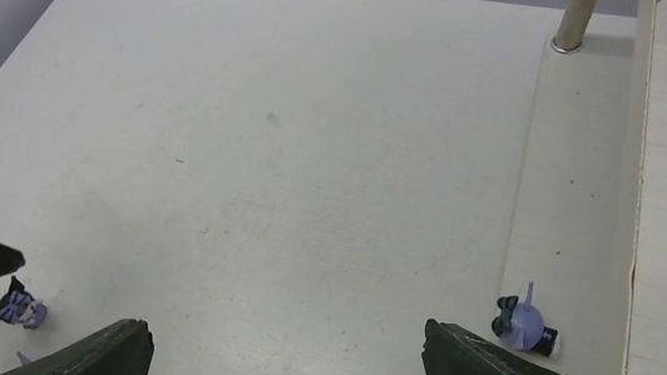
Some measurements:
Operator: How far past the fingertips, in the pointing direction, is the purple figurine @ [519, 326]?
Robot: Approximately 101 mm.
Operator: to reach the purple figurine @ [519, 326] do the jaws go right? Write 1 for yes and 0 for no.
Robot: 1
